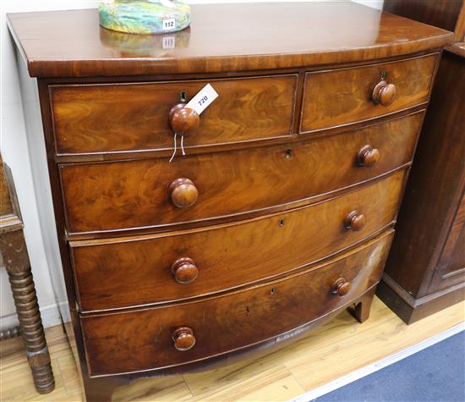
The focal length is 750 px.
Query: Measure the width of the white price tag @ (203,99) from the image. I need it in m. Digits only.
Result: 0.03
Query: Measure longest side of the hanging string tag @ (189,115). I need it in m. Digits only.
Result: 0.16
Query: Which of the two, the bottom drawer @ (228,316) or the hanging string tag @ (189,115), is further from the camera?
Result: bottom drawer
